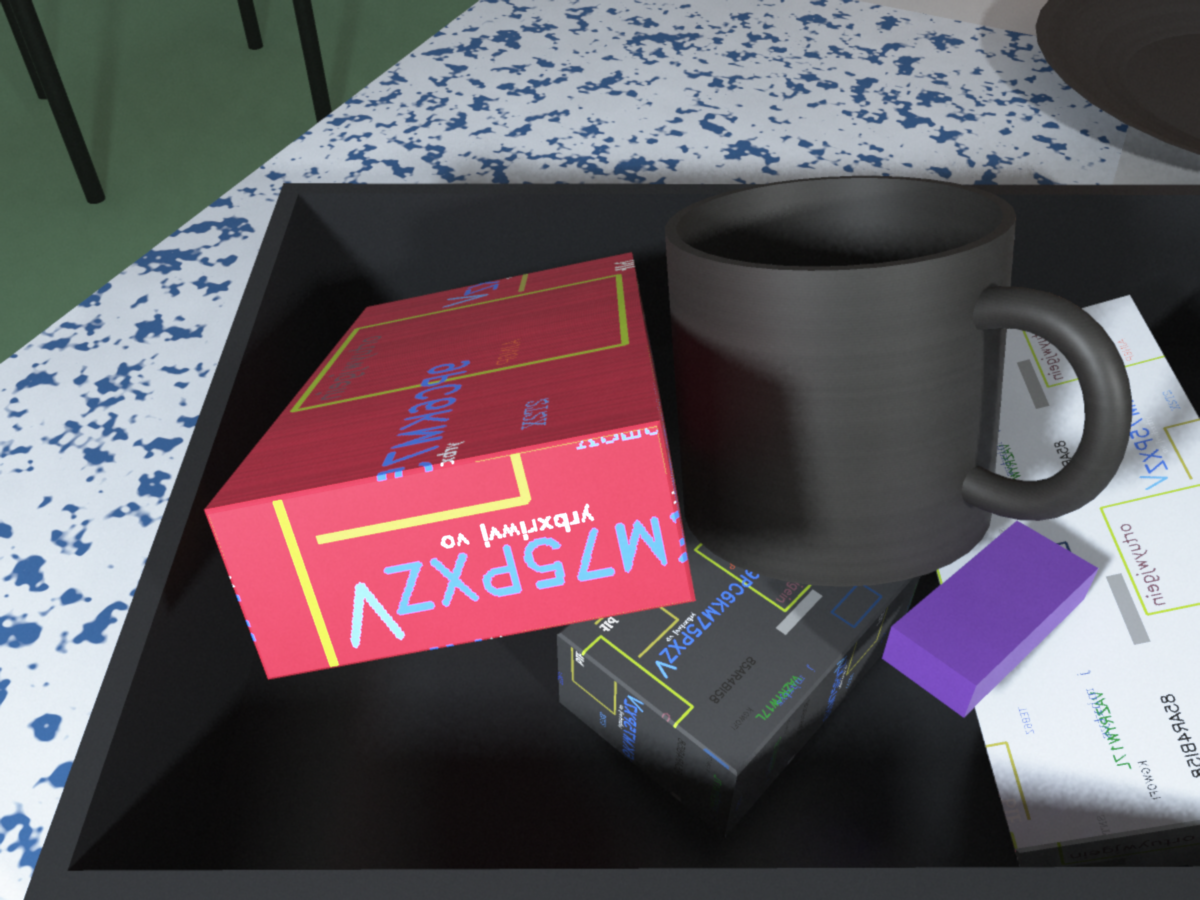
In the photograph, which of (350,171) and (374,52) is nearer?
(350,171)

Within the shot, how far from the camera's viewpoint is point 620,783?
1.010 feet

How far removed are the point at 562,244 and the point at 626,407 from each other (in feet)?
0.665

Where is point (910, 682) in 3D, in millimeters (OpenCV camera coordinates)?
(95, 71, 331)

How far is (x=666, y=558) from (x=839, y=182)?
0.153m

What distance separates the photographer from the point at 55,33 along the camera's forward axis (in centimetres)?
207.6

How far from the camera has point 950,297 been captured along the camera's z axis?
24.8 cm

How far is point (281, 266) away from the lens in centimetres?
36.7

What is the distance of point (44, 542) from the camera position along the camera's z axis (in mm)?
372

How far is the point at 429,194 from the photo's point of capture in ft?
1.276

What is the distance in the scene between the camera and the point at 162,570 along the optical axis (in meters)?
0.270

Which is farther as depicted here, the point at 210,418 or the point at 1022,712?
the point at 210,418

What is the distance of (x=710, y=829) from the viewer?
29.8 centimetres

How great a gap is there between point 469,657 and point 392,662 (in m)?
0.024

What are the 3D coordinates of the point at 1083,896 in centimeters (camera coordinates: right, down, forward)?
(9.6, 8.9, 21.4)

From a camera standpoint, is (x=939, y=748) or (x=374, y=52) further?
(x=374, y=52)

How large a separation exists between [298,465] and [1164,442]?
0.248 meters
